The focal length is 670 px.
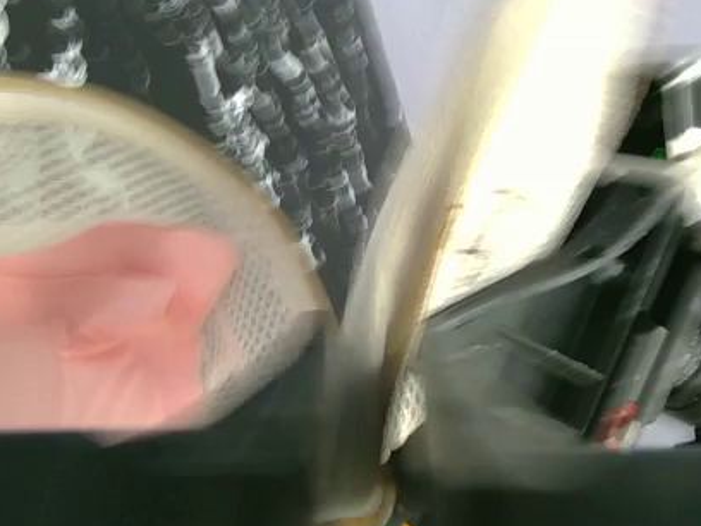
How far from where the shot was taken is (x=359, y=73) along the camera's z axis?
2.017 feet

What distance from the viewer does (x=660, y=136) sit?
0.266 metres

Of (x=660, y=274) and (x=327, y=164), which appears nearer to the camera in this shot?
(x=660, y=274)

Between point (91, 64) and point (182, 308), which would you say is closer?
point (182, 308)

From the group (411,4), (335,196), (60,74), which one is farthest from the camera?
(411,4)

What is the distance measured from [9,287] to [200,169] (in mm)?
81

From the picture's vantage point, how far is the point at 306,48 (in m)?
0.546

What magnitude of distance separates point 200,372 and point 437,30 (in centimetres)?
56.9

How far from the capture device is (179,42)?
0.419 meters

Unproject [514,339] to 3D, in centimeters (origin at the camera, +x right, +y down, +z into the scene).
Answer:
(5.4, 2.5, 22.0)

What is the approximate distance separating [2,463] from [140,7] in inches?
15.79

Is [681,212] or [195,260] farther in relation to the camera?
[195,260]

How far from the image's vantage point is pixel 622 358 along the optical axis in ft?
0.760

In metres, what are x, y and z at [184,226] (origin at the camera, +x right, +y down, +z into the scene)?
(-0.065, -0.015, 0.266)

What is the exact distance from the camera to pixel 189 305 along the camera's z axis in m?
0.266

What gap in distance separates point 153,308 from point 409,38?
0.561 metres

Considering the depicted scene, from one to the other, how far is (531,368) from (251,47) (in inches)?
13.50

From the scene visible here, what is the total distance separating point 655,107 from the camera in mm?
264

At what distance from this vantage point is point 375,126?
2.031 feet

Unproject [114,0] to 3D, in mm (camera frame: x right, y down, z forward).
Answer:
(-133, -148, 379)

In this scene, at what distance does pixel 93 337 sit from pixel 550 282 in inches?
6.56

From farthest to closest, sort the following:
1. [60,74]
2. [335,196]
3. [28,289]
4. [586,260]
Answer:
[335,196], [60,74], [28,289], [586,260]

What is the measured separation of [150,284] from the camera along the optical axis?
264 millimetres
